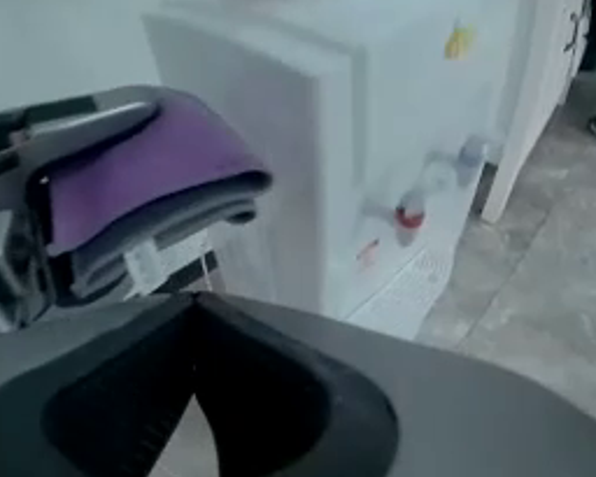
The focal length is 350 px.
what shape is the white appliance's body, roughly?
boxy, like a rectangular block

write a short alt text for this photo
a dark gripper in front of a white appliance with taps, with something purple folded off to the left.

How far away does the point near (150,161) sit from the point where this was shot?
6 inches

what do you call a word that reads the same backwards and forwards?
a palindrome

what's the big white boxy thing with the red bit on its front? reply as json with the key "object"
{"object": "water dispenser"}

